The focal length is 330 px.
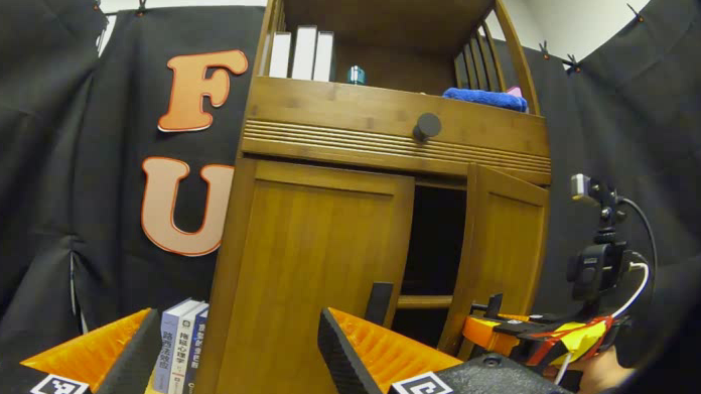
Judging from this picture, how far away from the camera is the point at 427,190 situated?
514mm

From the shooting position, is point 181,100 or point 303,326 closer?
point 303,326

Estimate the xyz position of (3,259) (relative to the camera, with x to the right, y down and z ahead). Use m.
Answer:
(-0.814, 0.234, 0.436)

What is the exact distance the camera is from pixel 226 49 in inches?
34.31

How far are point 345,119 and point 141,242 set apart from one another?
762 millimetres

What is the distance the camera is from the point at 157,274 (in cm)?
83.1

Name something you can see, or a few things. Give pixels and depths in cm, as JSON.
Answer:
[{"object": "wooden shoe cabinet", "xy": [387, 141], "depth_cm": 49.2}, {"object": "dark flat handle", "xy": [377, 302], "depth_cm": 46.5}, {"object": "blue cloth", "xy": [486, 100], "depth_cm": 55.8}, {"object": "round knob", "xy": [426, 126], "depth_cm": 47.0}]

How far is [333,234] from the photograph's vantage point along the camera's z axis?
0.473 meters

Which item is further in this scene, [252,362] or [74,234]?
[74,234]

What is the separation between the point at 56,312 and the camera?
0.606 m

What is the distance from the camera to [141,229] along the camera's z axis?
2.679 ft

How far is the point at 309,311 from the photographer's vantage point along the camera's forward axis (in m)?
0.462

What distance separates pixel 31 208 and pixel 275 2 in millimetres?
887

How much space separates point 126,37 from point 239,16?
1.433 ft

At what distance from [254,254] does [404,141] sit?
11.70 inches

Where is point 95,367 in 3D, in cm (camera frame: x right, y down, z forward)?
(-7.9, 7.5, 7.2)

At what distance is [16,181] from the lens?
1.566ft

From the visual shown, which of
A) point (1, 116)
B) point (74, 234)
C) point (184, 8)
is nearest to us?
point (1, 116)
